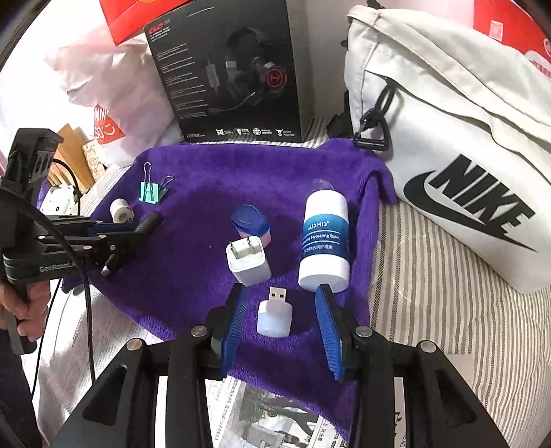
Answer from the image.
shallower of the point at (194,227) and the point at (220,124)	The point at (194,227)
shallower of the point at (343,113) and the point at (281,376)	The point at (281,376)
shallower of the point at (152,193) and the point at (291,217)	The point at (291,217)
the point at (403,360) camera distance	6 cm
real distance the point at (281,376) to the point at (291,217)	14 cm
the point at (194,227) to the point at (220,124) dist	18 cm
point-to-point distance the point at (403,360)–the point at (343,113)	31 cm
